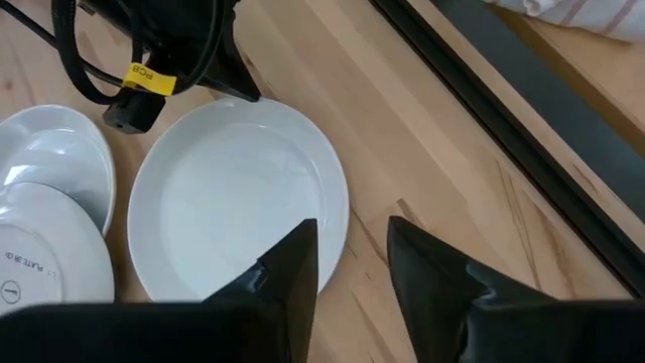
<question>Is the plate at pixel 232,202 less than 24 centimetres away from where the picture was taken? (Y/N)</question>
<answer>N.</answer>
<question>Can you tell how far the spot at pixel 172,185 is from the camera? No need to be exact.</question>
<answer>The spot at pixel 172,185 sits about 36 centimetres away.</answer>
<question>What distance is the spot at pixel 304,109 from the camera at? No need to be exact.</question>
<answer>I'd say 34 centimetres.</answer>
